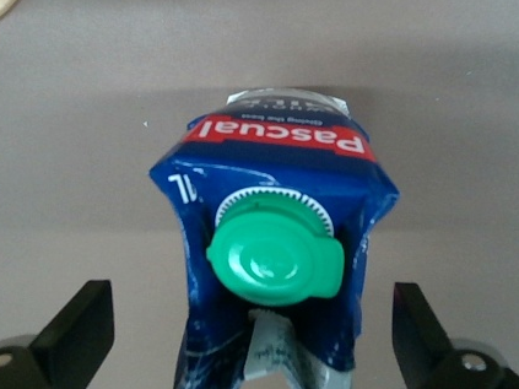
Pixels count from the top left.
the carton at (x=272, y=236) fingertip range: 58 millimetres
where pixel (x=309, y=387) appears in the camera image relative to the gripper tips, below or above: below
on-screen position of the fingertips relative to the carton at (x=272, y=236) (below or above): below
